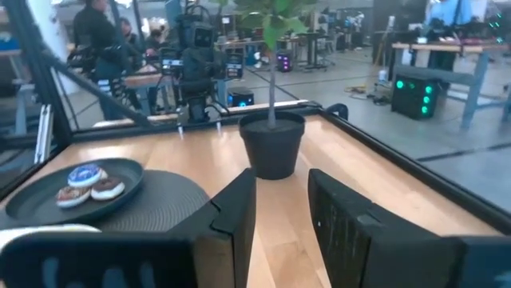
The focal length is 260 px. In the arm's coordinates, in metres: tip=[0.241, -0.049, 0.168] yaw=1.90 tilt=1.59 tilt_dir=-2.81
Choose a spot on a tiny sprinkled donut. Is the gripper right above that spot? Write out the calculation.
Tiny sprinkled donut: at (108, 187)
Going straight down, the gripper lands: below the picture
Gap right in the picture ≈ -0.261 m
Gap up in the picture ≈ 0.278 m
Picture right, in the arm's axes = (cos(yaw), sin(yaw)) = (cos(1.90), sin(1.90)) = (-0.323, 0.946)
Picture up, in the arm's axes = (-sin(yaw), cos(yaw)) = (-0.946, -0.323)
Move = gap right * picture right + gap up * picture up = -0.261 * (-0.323, 0.946) + 0.278 * (-0.946, -0.323) = (-0.179, -0.337) m
Target = tip + move = (0.241, -0.049) + (-0.179, -0.337) = (0.062, -0.386) m
Distance to move = sqrt((-0.179)^2 + (-0.337)^2) = 0.382 m
Lined up (within 0.02 m)? 0.382 >= 0.02, so no
